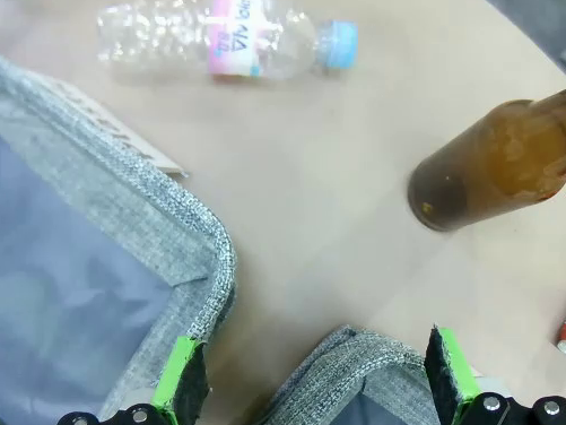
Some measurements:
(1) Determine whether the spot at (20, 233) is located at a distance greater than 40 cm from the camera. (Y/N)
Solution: N
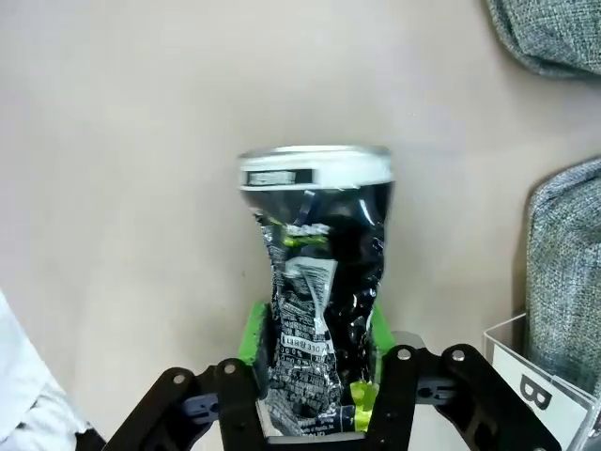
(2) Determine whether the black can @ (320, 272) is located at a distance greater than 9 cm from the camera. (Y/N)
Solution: Y
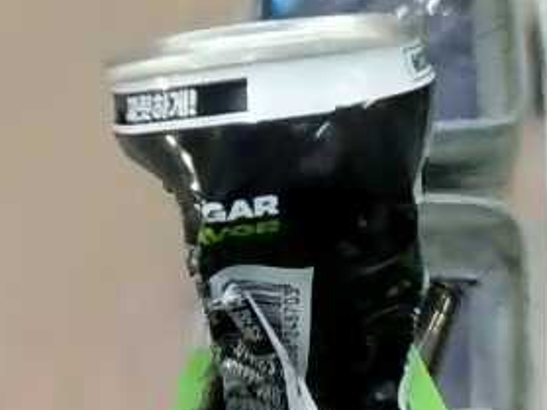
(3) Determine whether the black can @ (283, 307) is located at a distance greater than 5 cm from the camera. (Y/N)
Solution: Y
